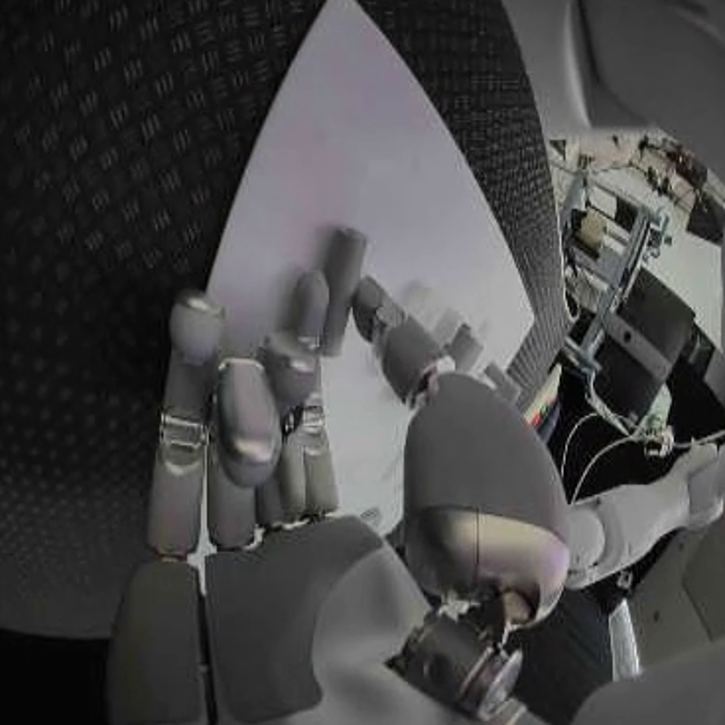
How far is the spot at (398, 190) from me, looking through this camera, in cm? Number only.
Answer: 11.8
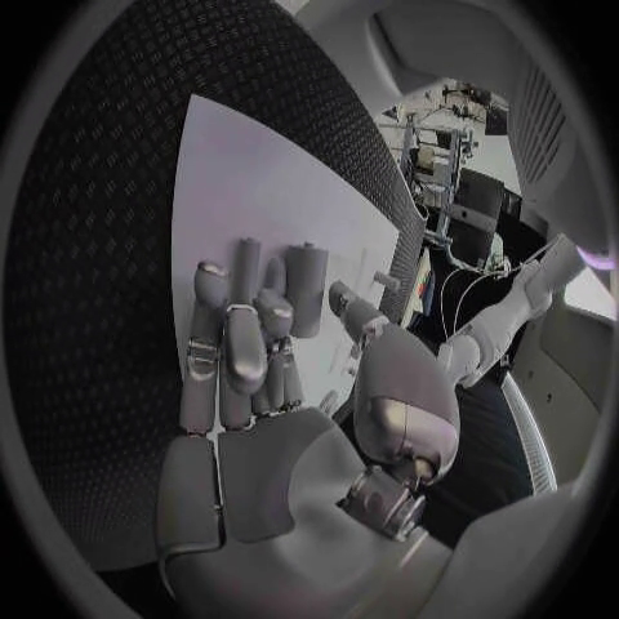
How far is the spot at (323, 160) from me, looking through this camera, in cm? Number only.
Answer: 13.5
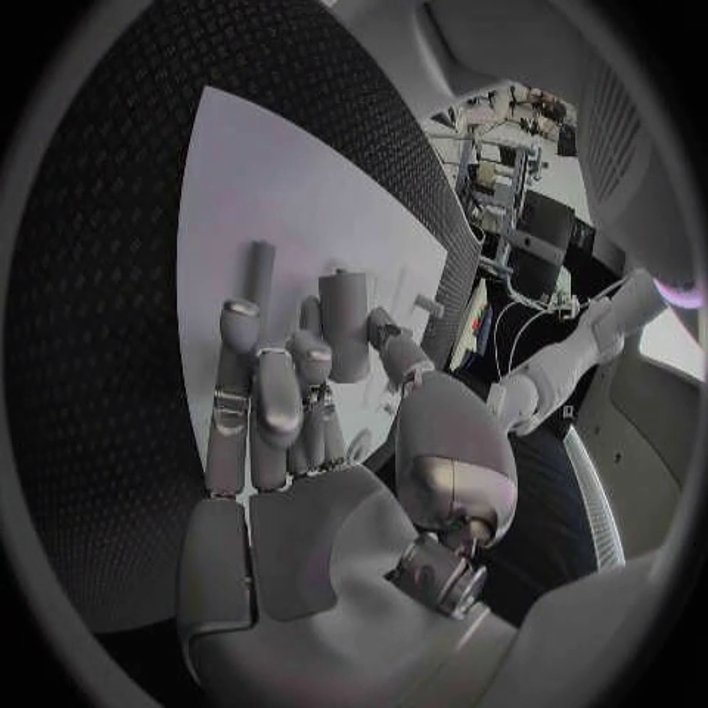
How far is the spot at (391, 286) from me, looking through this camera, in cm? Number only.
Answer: 22.8
